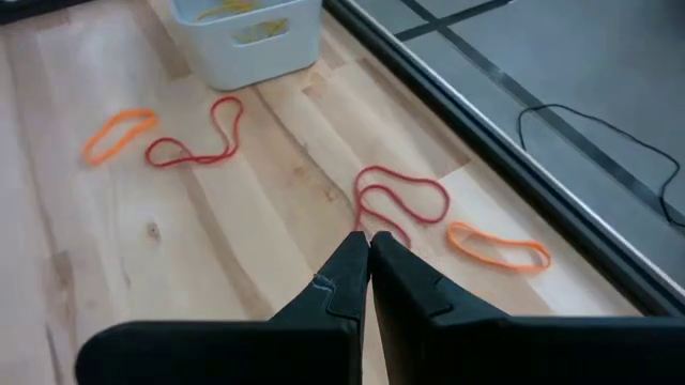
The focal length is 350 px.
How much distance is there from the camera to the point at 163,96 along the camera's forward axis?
0.357 m

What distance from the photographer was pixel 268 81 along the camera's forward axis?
37.0 cm

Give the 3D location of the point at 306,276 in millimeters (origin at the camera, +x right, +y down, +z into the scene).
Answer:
(-25, 64, 260)

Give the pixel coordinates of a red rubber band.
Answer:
(399, 200)

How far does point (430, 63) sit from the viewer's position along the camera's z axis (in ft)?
5.545

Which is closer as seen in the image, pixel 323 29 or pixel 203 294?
pixel 203 294

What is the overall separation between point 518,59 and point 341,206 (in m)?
1.805

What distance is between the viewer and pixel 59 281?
0.834ft

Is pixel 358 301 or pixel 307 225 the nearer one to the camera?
pixel 358 301

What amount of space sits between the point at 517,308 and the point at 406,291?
8.74 inches

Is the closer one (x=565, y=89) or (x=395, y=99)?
(x=395, y=99)

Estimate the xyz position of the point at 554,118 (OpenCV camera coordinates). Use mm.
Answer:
(940, -313, 1507)

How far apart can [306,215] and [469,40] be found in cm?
184.1

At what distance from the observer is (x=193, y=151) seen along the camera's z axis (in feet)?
1.050

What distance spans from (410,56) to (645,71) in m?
1.972

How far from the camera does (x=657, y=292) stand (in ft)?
0.789

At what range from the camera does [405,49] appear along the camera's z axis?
372 mm

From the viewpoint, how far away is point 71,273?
0.258 metres
